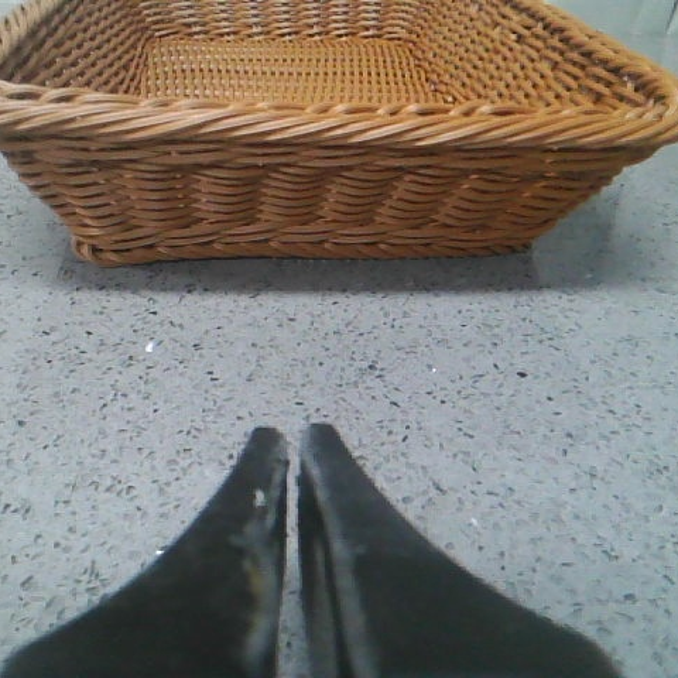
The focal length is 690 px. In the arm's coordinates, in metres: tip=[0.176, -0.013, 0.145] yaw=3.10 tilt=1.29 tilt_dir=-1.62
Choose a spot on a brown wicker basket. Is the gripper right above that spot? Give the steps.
Brown wicker basket: pixel (182, 127)
Spot straight below the gripper: (273, 639)
Error right in the picture ≈ -0.031 m
Error up in the picture ≈ 0.111 m
Picture right, in the arm's axes = (cos(yaw), sin(yaw)) = (cos(3.10), sin(3.10)) = (-0.999, 0.042)
Picture up, in the arm's axes = (-sin(yaw), cos(yaw)) = (-0.042, -0.999)
Move = error right · picture right + error up · picture up = -0.031 · (-0.999, 0.042) + 0.111 · (-0.042, -0.999) = (0.026, -0.112) m
Target = tip + move = (0.176, -0.013) + (0.026, -0.112) = (0.202, -0.125) m
Distance to move = √(0.026² + (-0.112)²) = 0.115 m
Lined up (within 0.02 m)? 0.115 ≥ 0.02, so no
